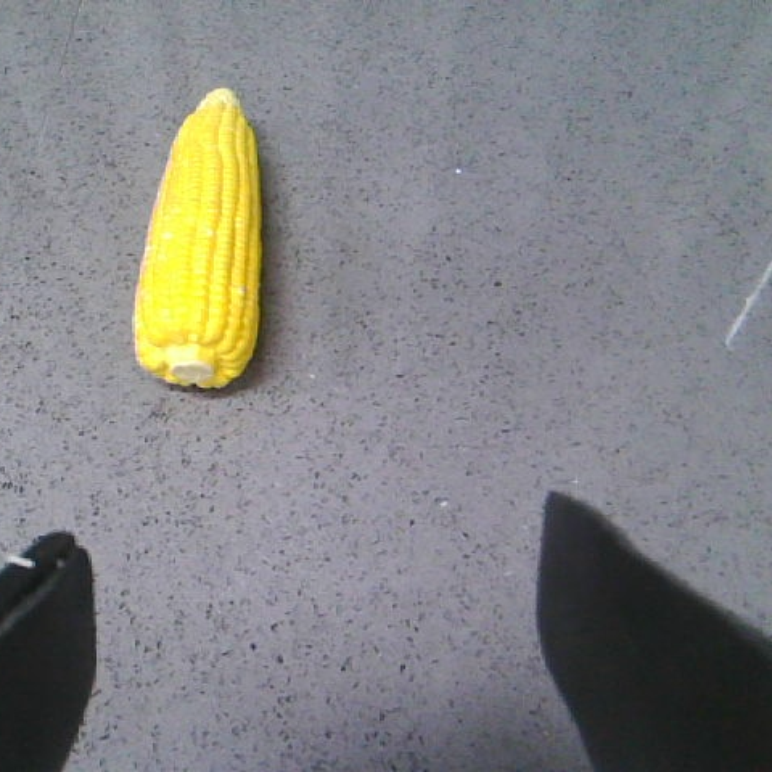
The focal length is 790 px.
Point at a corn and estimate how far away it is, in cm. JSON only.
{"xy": [198, 293], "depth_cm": 31.4}
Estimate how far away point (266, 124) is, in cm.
44.6
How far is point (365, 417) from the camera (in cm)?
33.0
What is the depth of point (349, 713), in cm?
26.2
